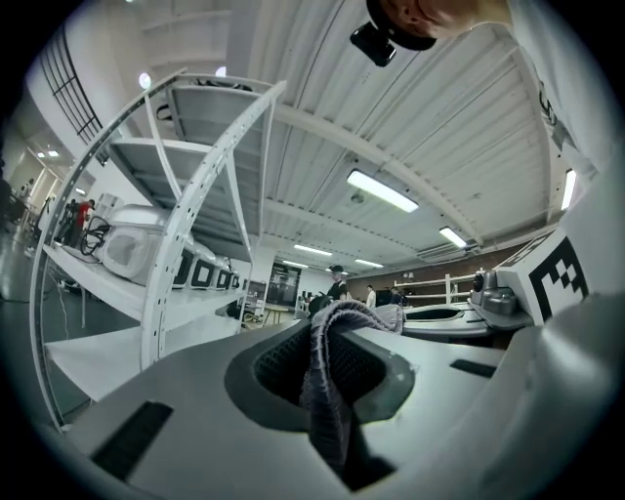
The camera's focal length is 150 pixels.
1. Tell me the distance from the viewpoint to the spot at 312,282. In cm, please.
~520.3 centimeters
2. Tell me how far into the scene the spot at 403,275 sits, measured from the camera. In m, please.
~4.601 meters
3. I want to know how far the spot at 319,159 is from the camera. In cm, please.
~189.0 centimeters
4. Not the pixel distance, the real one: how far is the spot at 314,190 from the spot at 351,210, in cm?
~86.6 centimeters
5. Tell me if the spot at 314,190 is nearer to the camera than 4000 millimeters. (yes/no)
Yes
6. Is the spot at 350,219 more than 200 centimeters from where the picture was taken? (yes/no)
Yes
